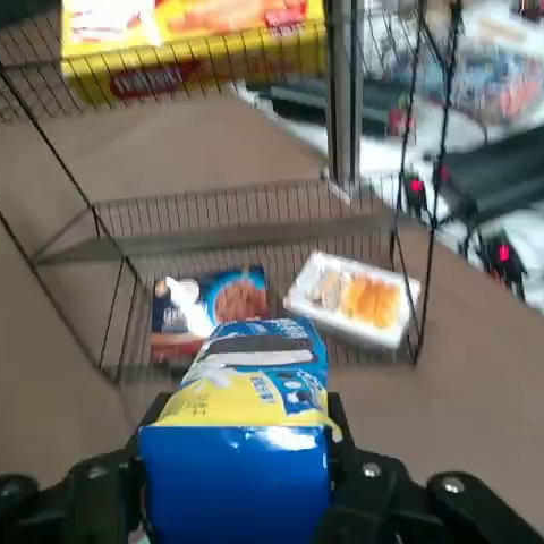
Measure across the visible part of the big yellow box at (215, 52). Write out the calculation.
Actual span ≈ 19.5 cm
Endpoints: (61, 52), (325, 52)
Span in pixels = 325 - 61 = 264 px
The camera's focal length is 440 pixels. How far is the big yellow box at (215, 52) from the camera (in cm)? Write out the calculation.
Distance = focal length * actual span / span in pixels = 440 * 19.5 / 264 = 32.5 cm
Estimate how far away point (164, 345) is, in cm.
55.5
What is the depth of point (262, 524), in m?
0.11
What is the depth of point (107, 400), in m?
0.59
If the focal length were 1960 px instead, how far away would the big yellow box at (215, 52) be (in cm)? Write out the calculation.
Distance = focal length * actual span / span in pixels = 1960 * 19.5 / 264 = 144.8 cm
